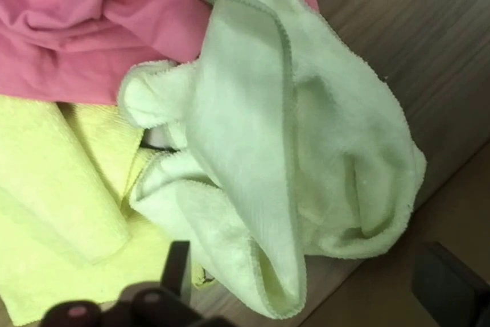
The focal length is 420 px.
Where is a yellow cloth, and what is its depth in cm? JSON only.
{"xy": [48, 159], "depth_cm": 26.2}
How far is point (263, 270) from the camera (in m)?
0.25
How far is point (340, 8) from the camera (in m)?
0.28
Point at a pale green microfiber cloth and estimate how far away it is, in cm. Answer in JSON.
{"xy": [290, 180], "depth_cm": 23.7}
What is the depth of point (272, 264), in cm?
24.5
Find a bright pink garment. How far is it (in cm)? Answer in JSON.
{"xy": [48, 45], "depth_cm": 25.1}
